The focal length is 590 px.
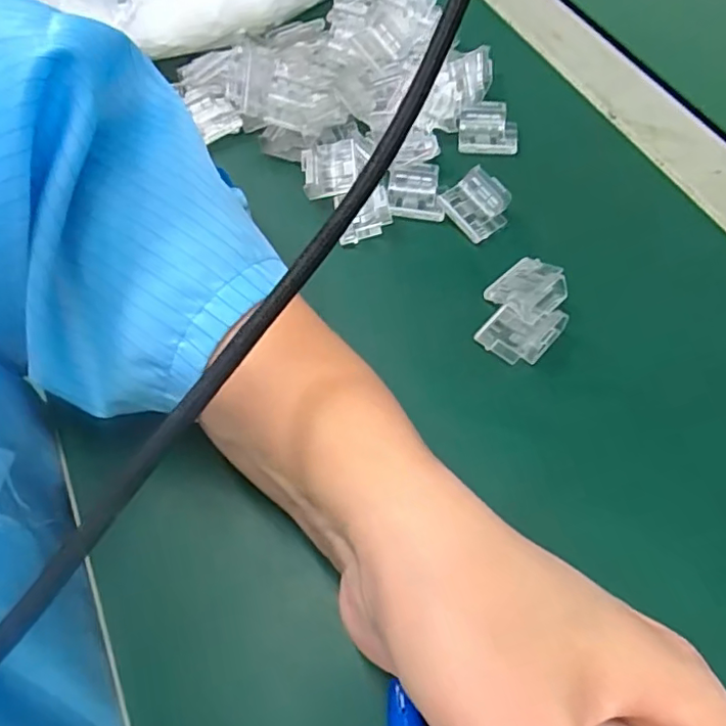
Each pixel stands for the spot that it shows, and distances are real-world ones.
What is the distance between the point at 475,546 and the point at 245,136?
0.828ft

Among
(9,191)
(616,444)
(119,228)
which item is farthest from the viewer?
(616,444)

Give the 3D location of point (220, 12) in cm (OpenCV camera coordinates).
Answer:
(-7.7, -18.9, 31.7)

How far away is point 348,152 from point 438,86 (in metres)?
0.06

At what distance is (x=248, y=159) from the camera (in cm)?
30.2

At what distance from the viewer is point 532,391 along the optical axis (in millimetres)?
232

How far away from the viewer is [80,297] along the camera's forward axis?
19.6 cm

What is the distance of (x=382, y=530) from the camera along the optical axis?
14.0 centimetres

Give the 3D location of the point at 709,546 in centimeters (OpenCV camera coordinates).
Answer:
(11.9, 6.3, 20.3)

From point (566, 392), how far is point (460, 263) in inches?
2.92

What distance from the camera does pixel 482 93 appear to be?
0.30 m

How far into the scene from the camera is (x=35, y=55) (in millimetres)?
160

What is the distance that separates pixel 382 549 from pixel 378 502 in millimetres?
12

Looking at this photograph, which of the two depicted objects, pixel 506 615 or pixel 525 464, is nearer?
pixel 506 615

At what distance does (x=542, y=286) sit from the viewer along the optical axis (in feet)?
0.80

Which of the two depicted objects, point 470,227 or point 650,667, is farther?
point 470,227

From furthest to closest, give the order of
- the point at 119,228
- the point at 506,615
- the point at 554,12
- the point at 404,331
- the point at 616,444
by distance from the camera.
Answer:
the point at 554,12 → the point at 404,331 → the point at 616,444 → the point at 119,228 → the point at 506,615

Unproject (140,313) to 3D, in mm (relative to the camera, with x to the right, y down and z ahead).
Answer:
(-68, -15, 181)

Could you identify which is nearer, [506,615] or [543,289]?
[506,615]

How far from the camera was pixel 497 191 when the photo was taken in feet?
0.88

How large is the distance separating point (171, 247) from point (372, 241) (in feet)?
0.35

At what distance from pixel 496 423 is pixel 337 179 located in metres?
0.14

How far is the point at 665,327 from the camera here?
244 mm
